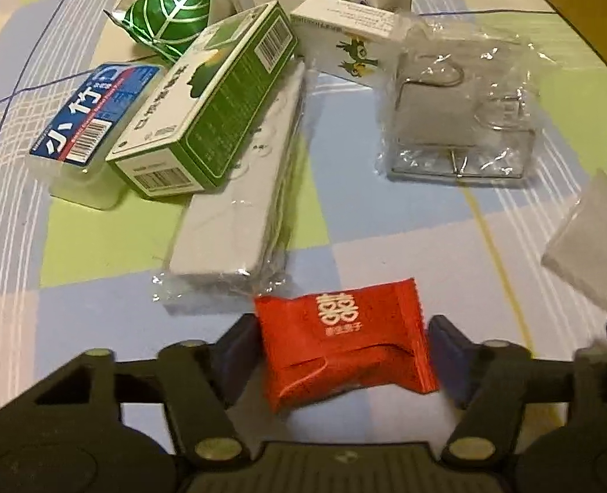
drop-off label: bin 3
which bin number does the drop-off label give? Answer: bin 3
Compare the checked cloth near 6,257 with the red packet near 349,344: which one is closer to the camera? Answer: the red packet
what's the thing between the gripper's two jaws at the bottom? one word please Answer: packet
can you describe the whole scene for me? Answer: a black gripper is reaching over a table with a blue, green and white checked cloth, with a small shiny red packet between its jaws. further back there are green and white boxes, a clear plastic container with a blue label, a long white item in a clear wrapper and something with metal wire in a clear bag. a green package with white leaf-like lines sits near the top edge.
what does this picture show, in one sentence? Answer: a black gripper is positioned around a small red packet on a checked tablecloth, with several packaged items behind it.
